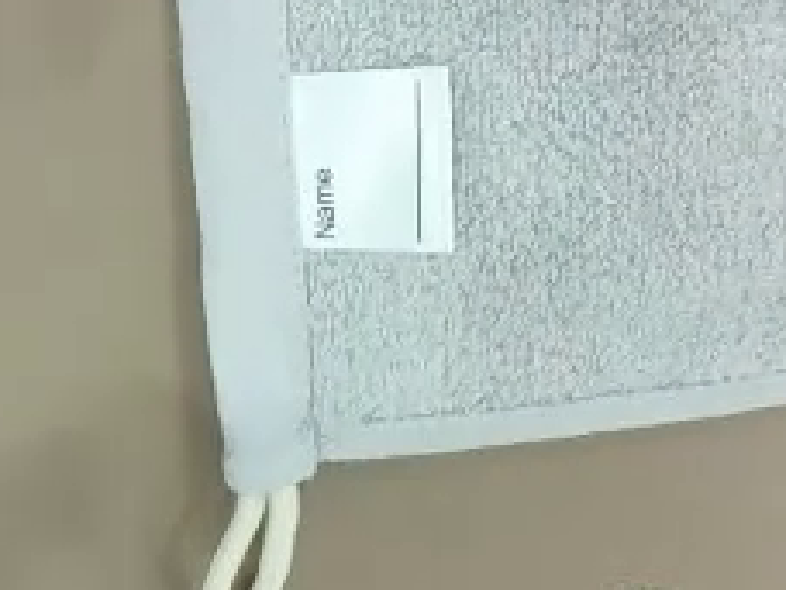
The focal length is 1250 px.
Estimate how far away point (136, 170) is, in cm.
20.7
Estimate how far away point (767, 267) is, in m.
0.22
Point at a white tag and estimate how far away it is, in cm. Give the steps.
Pixel: (374, 129)
Endpoints: (369, 72), (375, 251)
Span in pixels = √((375 − 369)² + (251 − 72)²) = 179 px
Real span ≈ 3.1 cm
Depth = focal length × real span ÷ span in pixels = 1250 × 3.1 ÷ 179 = 21.6 cm
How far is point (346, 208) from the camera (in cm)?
21.2
